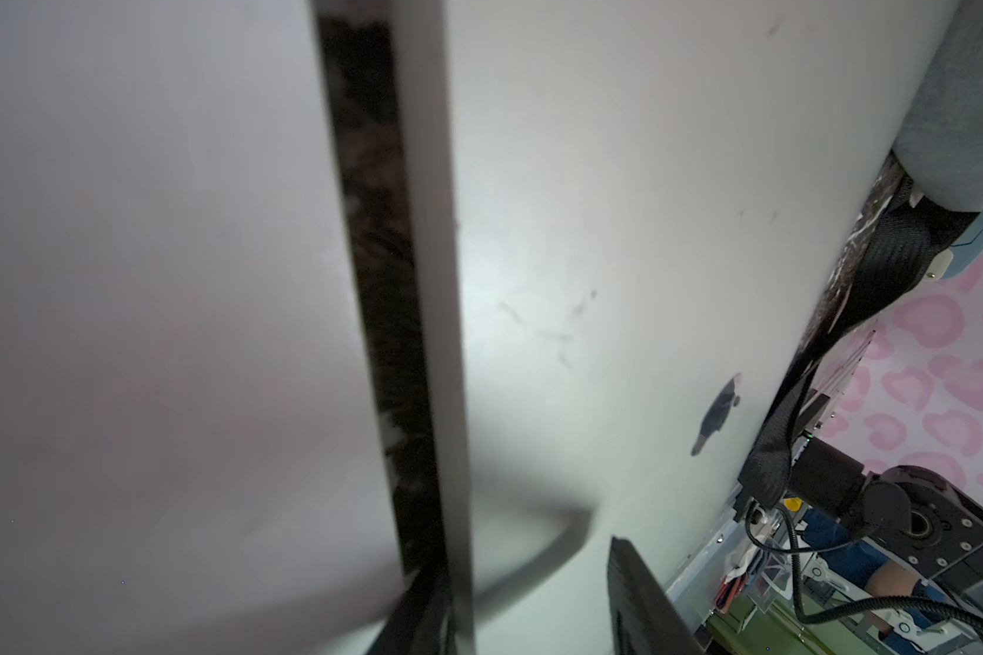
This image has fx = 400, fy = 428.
Q: lateral offset of the flat silver closed laptop at <623, 227> from the end effector's fingertips. Use meters. -> 0.014 m to the right
